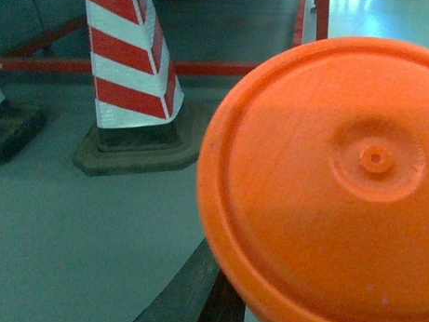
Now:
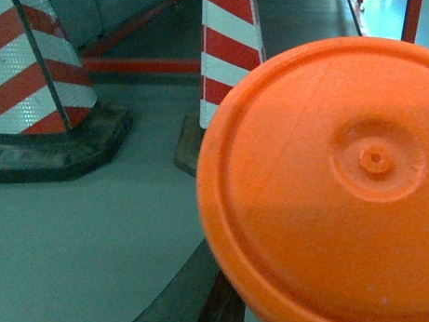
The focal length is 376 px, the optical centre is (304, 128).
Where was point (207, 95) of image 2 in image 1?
[100, 95]
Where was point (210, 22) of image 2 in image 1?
[95, 23]
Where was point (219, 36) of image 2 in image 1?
[105, 37]
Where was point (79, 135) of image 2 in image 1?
out of view
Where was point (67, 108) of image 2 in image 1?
out of view
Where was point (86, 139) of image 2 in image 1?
out of view
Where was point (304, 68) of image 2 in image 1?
moved
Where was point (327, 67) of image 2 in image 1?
moved
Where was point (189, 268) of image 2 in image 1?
on the gripper
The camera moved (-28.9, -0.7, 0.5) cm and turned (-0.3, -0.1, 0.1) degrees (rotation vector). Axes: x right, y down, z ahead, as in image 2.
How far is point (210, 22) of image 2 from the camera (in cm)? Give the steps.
Match in image 1: (95, 23)
Lens distortion: small
Corrected for the turn = (95, 23) rotated by (0.3, 0.1, -0.1) degrees = (95, 21)
Disparity in x = 95 - 210 = -115 px
Pixels from centre = 95 - 304 = -209 px
Depth = (focal length * move right - pixels from centre * move ahead) / disparity = (376 * (-28.9) - (-209) * 0.5) / (-115) = (-10866.4 - (-104.5)) / (-115) = -10761.9 / (-115) = 93.6 cm
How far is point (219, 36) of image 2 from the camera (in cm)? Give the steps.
Match in image 1: (105, 37)
Lens distortion: small
Corrected for the turn = (105, 37) rotated by (0.3, 0.1, -0.1) degrees = (105, 35)
Disparity in x = 105 - 219 = -114 px
Pixels from centre = 105 - 304 = -199 px
Depth = (focal length * move right - pixels from centre * move ahead) / disparity = (376 * (-28.9) - (-199) * 0.5) / (-114) = (-10866.4 - (-99.5)) / (-114) = -10766.9 / (-114) = 94.4 cm
